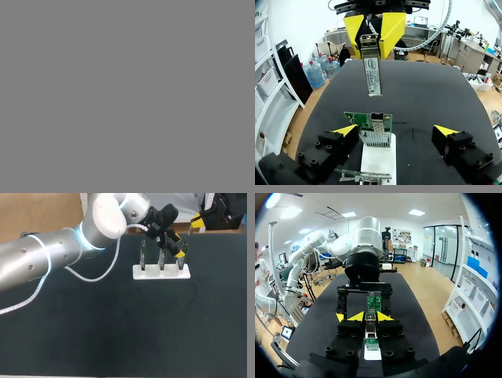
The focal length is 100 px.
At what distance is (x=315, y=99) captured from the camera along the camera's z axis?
141.1 cm

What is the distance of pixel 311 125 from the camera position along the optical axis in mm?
280

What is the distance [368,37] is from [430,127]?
28.3 centimetres

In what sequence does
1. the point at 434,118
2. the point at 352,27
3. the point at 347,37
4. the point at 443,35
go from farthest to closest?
the point at 347,37 > the point at 443,35 > the point at 434,118 > the point at 352,27

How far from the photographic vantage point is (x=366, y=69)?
0.084 meters

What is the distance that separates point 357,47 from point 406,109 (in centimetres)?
27.6

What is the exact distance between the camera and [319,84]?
159.1 centimetres

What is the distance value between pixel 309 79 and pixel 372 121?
1.824 metres

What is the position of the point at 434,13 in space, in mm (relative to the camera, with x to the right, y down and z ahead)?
(1341, -2058, 1759)

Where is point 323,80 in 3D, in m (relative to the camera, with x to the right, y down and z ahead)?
(-0.986, -0.204, 1.635)

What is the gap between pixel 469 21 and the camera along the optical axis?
143.2 centimetres

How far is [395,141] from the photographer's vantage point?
0.241m

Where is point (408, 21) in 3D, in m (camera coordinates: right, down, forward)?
(0.685, -1.770, 2.013)

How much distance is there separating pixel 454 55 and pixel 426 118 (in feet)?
6.817

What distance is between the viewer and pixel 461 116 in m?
0.258

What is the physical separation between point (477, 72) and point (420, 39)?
4.855ft

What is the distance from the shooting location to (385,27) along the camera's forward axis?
0.221 ft

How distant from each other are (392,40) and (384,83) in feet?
1.096

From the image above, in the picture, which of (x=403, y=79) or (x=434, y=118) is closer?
(x=434, y=118)

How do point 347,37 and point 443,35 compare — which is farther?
point 347,37

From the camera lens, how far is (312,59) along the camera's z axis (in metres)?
1.598

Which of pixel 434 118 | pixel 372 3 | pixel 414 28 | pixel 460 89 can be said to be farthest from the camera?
pixel 414 28

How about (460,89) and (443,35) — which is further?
(443,35)
